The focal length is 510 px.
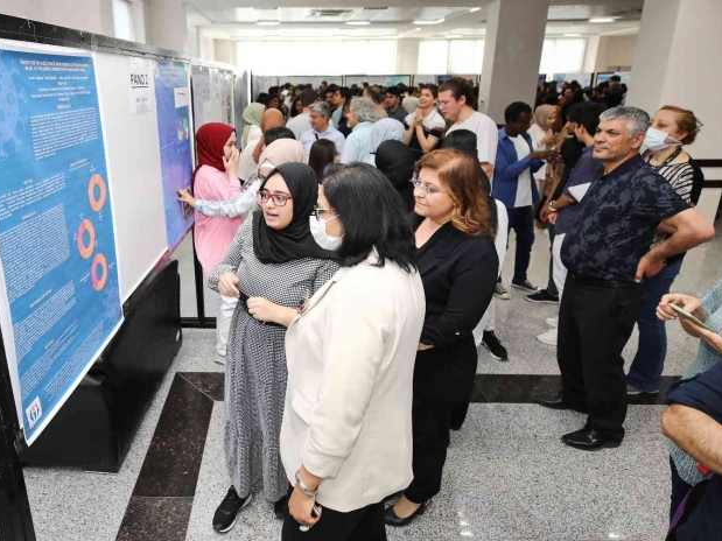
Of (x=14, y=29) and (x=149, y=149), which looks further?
(x=149, y=149)

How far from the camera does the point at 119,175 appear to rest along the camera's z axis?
1.82 m

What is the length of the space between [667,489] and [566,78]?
39.9ft

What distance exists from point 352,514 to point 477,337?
4.12ft

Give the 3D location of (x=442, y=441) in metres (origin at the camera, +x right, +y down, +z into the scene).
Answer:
(0.30, 0.63, 1.86)

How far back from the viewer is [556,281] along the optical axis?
333 cm

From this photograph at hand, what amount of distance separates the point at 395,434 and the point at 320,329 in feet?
1.14

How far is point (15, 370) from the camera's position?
1.12 metres

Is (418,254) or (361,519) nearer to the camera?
(361,519)

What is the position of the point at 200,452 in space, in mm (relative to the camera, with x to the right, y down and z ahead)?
(-728, 829, 2329)

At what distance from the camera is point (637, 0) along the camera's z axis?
29.8 feet

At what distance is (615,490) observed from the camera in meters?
2.14

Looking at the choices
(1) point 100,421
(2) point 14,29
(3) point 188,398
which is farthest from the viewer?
(3) point 188,398

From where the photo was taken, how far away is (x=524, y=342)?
347 centimetres

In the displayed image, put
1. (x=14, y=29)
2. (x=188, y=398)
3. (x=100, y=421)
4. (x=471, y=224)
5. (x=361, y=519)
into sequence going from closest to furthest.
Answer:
1. (x=14, y=29)
2. (x=361, y=519)
3. (x=471, y=224)
4. (x=100, y=421)
5. (x=188, y=398)

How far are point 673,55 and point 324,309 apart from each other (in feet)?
16.7

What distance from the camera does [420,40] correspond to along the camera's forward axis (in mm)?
18005

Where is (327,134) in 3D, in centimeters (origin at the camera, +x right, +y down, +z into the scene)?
(-29, -119, 445)

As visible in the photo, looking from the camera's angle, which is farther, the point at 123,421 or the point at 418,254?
the point at 123,421

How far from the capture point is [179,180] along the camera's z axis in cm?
275

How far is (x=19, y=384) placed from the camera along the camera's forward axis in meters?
1.13

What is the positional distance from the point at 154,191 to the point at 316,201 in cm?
92

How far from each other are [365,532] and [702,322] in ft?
3.84
